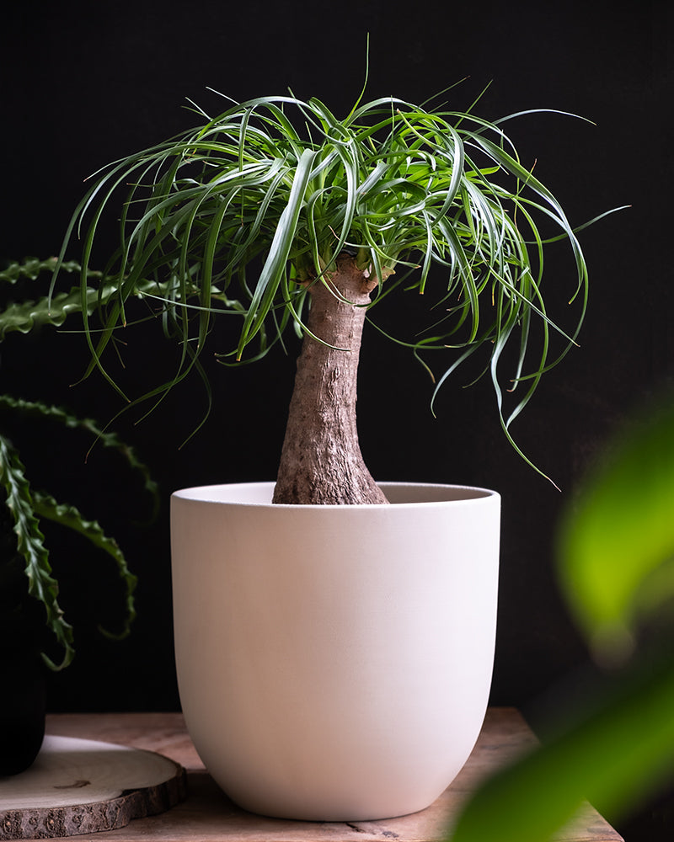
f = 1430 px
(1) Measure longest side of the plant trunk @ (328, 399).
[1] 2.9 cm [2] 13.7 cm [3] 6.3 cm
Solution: [2]
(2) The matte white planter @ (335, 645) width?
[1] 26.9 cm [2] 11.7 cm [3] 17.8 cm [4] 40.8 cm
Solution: [3]
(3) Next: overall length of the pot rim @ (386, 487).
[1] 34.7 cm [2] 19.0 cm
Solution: [2]
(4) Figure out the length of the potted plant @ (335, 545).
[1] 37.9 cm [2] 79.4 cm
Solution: [1]
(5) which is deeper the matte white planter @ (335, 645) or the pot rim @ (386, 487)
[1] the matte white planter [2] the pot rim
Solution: [2]
